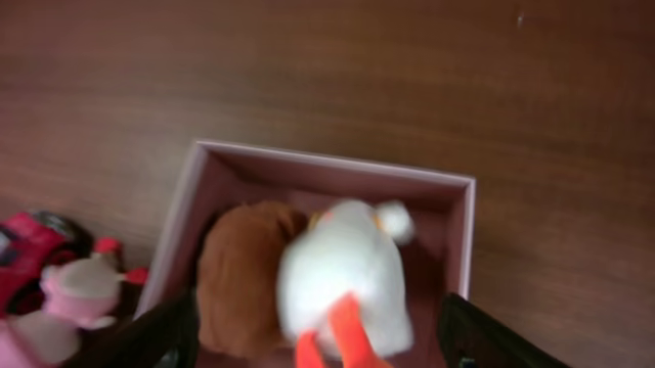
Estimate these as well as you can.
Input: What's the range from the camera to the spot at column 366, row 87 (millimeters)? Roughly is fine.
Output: 329 millimetres, roughly.
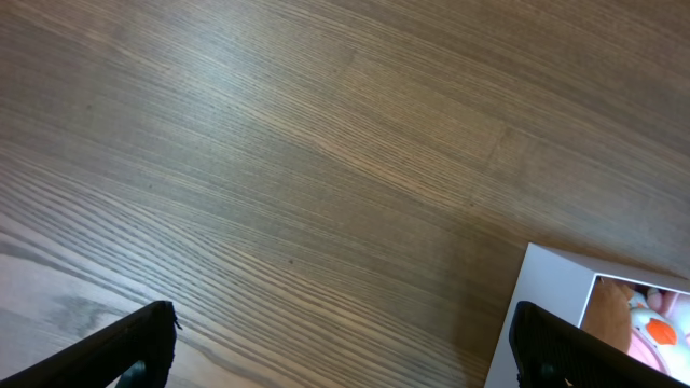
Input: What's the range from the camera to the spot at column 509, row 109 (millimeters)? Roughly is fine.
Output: 339 millimetres, roughly.
